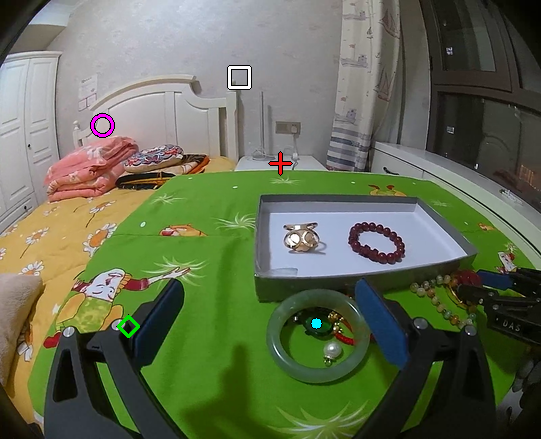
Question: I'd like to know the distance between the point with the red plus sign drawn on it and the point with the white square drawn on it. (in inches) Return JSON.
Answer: {"answer_in": 27.2}

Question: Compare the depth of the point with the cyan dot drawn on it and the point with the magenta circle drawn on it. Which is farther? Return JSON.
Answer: {"answer": "point with the magenta circle drawn on it"}

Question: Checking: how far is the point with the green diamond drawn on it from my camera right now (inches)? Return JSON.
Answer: {"answer_in": 2.4}

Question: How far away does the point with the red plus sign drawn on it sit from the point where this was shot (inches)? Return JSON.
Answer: {"answer_in": 47.4}

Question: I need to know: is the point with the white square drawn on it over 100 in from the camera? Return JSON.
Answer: {"answer": false}

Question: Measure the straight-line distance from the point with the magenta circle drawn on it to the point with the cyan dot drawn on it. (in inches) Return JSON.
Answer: {"answer_in": 77.0}

